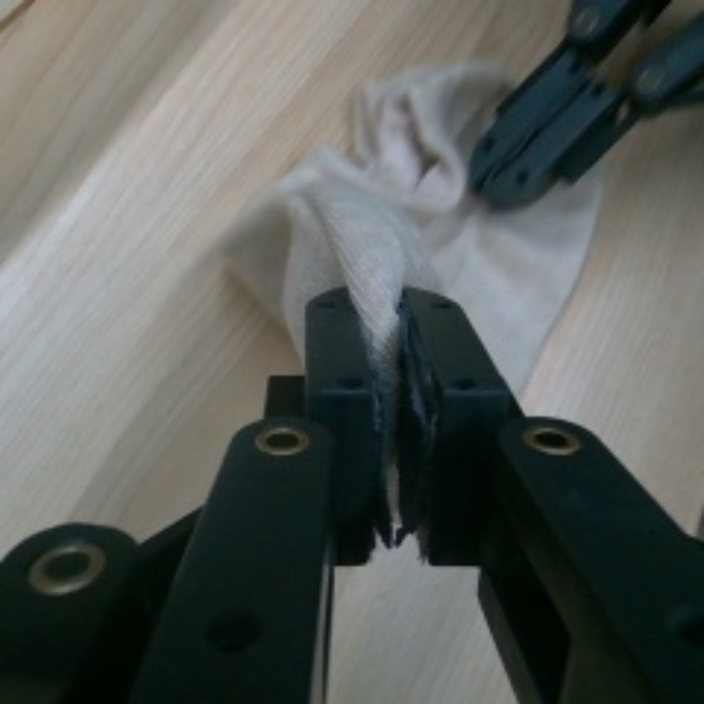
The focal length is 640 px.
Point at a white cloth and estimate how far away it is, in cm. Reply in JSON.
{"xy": [371, 224], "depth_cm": 12.0}
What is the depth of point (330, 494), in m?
0.070
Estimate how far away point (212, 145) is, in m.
0.177
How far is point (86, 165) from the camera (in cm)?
16.8
